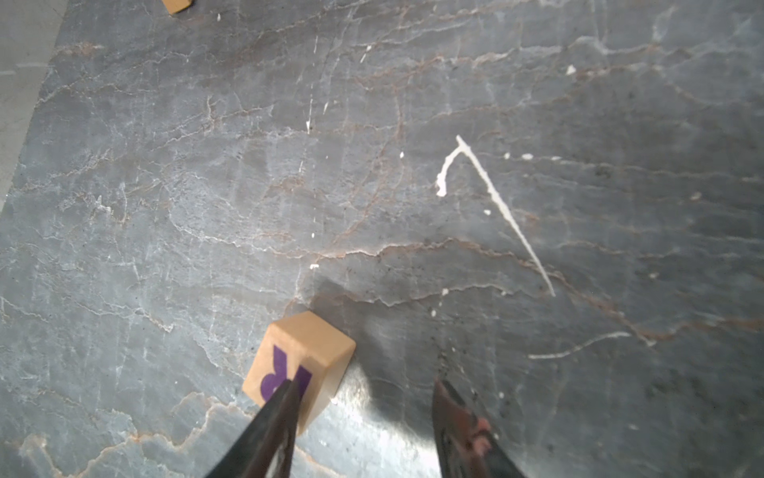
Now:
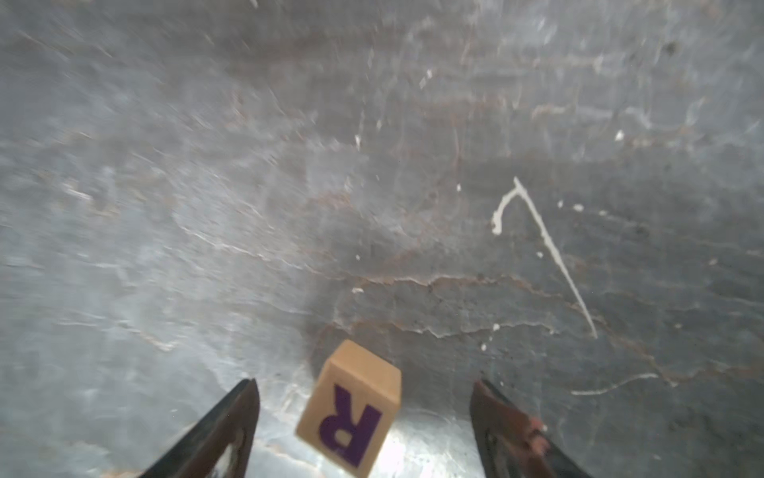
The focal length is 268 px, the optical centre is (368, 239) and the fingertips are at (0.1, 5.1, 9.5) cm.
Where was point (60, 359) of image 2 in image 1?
[98, 343]
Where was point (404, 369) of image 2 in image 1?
[359, 339]
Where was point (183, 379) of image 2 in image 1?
[181, 355]
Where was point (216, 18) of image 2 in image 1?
[191, 39]
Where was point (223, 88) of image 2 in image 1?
[199, 99]
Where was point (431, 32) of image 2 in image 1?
[369, 6]
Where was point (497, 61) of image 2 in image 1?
[434, 19]
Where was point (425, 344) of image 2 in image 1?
[377, 313]
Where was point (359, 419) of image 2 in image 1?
[293, 378]
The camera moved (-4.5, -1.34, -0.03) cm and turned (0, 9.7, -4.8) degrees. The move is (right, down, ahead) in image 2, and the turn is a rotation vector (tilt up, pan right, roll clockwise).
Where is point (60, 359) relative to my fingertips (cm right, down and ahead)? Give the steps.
In image 1: (98, 343)
Lens distortion: small
Corrected for the turn = (98, 343) rotated by (0, -9.7, 4.8) degrees = (-24, 336)
Shift in x = -24 - 60 = -84 px
Pixels from centre = -24 - 368 = -392 px
Depth = (focal length * move right - pixels from centre * move ahead) / shift = (268 * (-4.5) - (-392) * (-0.03)) / (-84) = (-1206 - 11.76) / (-84) = -1217.76 / (-84) = 14.5 cm
Right of the camera: about -16.7 cm
Down from the camera: about 6.1 cm
Offset = (right, down, depth) - fingertips = (-16.7, 6.1, 14.5) - (0.1, 5.1, 9.5) = (-16.8, 1.0, 5.0) cm
Would the fingertips close on that exact spot? no
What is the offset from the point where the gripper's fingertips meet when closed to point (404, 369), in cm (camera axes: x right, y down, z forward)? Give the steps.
In image 1: (359, 339)
Lens distortion: small
Corrected for the turn = (359, 339) rotated by (0, -9.7, 4.8) degrees = (304, 338)
Shift in x = 304 - 404 = -100 px
Pixels from centre = 304 - 368 = -64 px
Depth = (focal length * move right - pixels from centre * move ahead) / shift = (268 * (-4.5) - (-64) * (-0.03)) / (-100) = (-1206 - 1.92) / (-100) = -1207.92 / (-100) = 12.1 cm
Right of the camera: about 1.7 cm
Down from the camera: about 5.5 cm
Offset = (right, down, depth) - fingertips = (1.7, 5.5, 12.1) - (0.1, 5.1, 9.5) = (1.6, 0.4, 2.6) cm
Would the fingertips close on that exact spot? no
